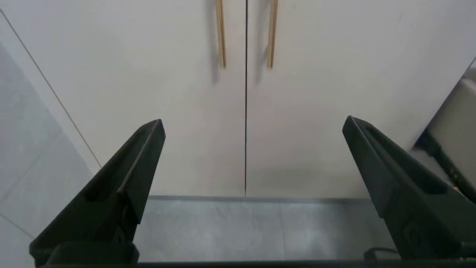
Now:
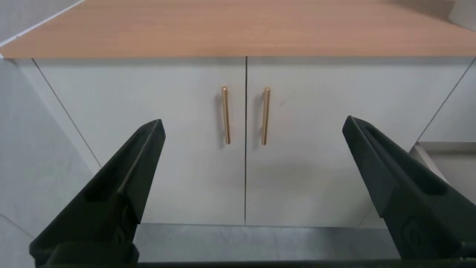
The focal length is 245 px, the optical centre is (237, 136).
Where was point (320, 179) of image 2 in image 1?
[338, 128]
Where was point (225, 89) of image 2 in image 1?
out of view
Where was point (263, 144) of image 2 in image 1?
[269, 68]
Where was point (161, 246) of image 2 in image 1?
[147, 224]
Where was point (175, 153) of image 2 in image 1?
[157, 89]
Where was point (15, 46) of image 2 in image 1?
out of view
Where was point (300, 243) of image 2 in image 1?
[308, 219]
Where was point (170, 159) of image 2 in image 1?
[151, 98]
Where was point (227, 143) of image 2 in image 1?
[223, 66]
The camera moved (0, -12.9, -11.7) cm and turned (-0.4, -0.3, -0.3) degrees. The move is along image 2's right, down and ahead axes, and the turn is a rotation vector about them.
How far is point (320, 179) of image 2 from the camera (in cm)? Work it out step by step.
Match in image 1: (338, 128)
Lens distortion: small
Corrected for the turn = (338, 128) rotated by (0.4, 0.3, 0.3) degrees = (340, 127)
Disparity in y = 127 - 179 = -52 px
Pixels from centre = 127 - 136 = -9 px
Depth = (focal length * move down - pixels from centre * move ahead) / disparity = (245 * (-12.9) - (-9) * (-11.7)) / (-52) = (-3160.5 - 105.3) / (-52) = -3265.8 / (-52) = 62.8 cm
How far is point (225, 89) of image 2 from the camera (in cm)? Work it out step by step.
Match in image 1: out of view, so can't triangulate
Depth by eye ~ 42.5 cm
